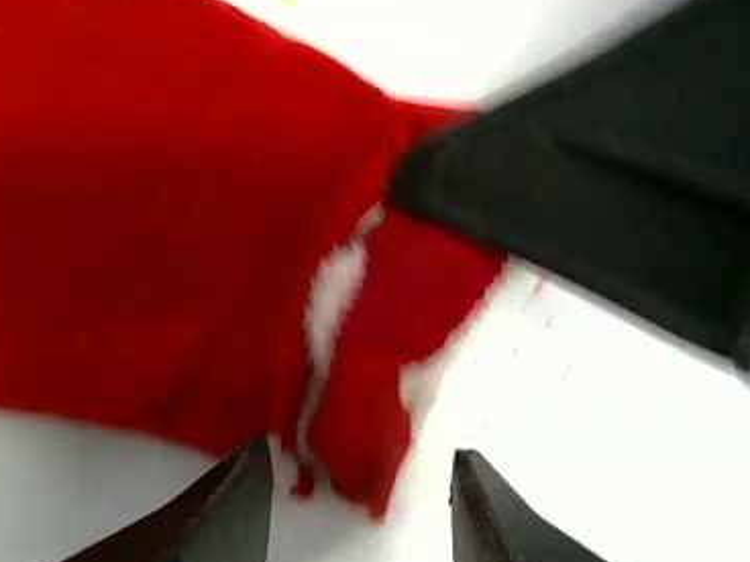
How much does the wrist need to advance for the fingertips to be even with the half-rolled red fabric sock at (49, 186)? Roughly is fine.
0.02 m

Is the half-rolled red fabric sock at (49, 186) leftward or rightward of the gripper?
left

